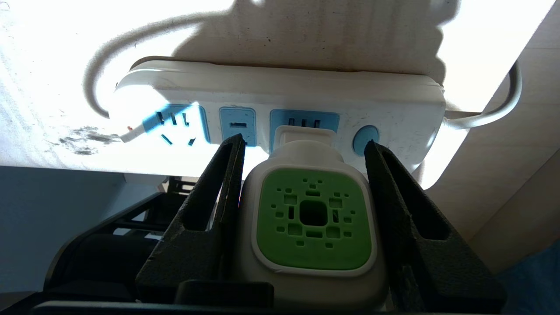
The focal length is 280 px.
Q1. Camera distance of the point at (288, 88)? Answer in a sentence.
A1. The camera is 14.1cm from the point at (288, 88).

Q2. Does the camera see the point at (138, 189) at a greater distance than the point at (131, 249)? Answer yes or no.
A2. yes

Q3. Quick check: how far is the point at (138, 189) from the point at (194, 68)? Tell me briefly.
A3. About 107.3cm.

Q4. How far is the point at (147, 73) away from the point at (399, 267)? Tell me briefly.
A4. About 14.2cm apart.

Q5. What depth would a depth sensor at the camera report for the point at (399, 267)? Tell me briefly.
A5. Estimated at 7.7cm.

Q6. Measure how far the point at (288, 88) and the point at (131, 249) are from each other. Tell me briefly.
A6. Just about 43.9cm.

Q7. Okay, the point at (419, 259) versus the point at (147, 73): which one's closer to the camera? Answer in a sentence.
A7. The point at (419, 259) is nearer the lens.

